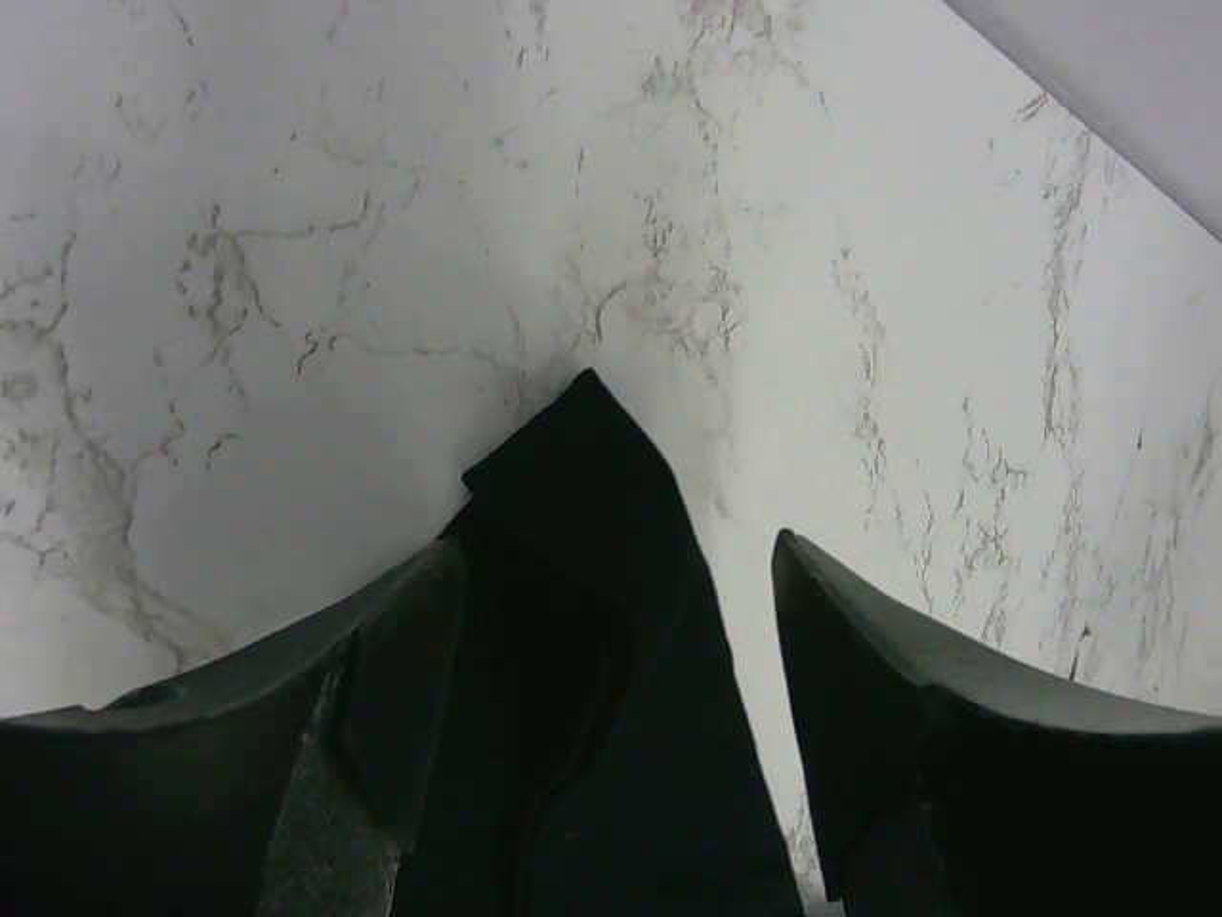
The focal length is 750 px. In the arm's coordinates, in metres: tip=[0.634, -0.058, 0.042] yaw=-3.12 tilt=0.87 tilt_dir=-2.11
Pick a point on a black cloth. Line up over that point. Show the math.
Black cloth: at (600, 788)
Where the gripper would land: (578, 538)
Gap right in the image: about 0.008 m
Gap up in the image: about -0.065 m
Image right, in the arm's axes = (cos(yaw), sin(yaw)) = (cos(-3.12), sin(-3.12)) = (-1.000, -0.022)
Image up, in the arm's axes = (-sin(yaw), cos(yaw)) = (0.022, -1.000)
Move = gap right * image right + gap up * image up = 0.008 * (-1.000, -0.022) + (-0.065) * (0.022, -1.000) = (-0.009, 0.065) m
Goal = tip + move = (0.634, -0.058) + (-0.009, 0.065) = (0.625, 0.007) m
Distance to move = sqrt((-0.009)^2 + 0.065^2) = 0.066 m
Lined up to begin with (within 0.02 m)? 0.066 >= 0.02, so no
